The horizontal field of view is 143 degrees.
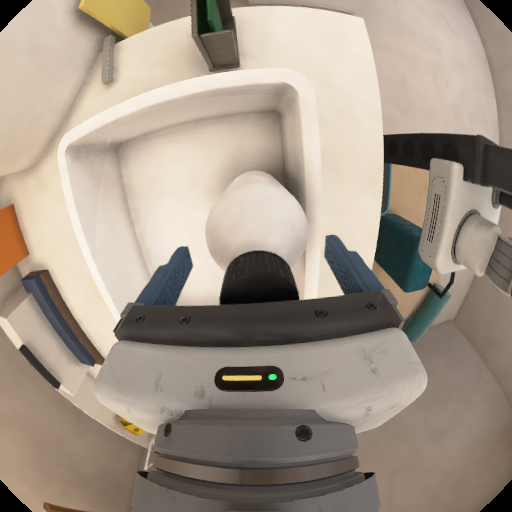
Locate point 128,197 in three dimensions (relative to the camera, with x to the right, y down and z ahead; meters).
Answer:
(-0.233, -0.107, 0.314)

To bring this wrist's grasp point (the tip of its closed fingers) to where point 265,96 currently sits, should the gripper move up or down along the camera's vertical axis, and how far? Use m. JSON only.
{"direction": "up", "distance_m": 0.177}

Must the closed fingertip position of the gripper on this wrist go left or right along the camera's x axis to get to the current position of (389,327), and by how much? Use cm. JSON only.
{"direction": "right", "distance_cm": 4.7}

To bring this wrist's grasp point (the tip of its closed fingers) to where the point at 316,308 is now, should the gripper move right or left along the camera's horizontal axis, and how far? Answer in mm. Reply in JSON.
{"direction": "right", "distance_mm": 21}

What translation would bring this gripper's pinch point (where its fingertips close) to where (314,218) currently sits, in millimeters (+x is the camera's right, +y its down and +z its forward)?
(60, -35, 42)

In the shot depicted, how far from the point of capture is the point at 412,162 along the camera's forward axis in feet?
1.488

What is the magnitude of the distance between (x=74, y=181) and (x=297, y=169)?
288mm

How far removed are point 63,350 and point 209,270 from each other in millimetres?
700

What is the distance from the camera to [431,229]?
0.383 m

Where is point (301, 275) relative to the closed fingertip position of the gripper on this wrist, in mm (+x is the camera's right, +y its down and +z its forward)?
(57, 29, 93)

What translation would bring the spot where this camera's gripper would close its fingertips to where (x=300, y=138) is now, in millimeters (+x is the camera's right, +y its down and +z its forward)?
(42, -110, 9)

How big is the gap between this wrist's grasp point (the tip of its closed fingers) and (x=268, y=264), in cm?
7.2

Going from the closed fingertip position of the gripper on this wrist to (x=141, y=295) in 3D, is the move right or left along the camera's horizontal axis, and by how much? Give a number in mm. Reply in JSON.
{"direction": "left", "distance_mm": 68}

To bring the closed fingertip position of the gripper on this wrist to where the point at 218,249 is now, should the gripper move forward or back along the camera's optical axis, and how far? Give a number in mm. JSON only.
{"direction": "back", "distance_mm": 21}

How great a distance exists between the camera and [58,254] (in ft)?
1.226

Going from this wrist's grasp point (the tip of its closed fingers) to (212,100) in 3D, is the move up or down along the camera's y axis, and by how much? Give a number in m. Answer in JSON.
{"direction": "up", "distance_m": 0.167}

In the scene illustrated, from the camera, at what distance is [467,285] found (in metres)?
1.650

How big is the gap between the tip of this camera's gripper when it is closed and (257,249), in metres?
0.053

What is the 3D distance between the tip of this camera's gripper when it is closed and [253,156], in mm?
199
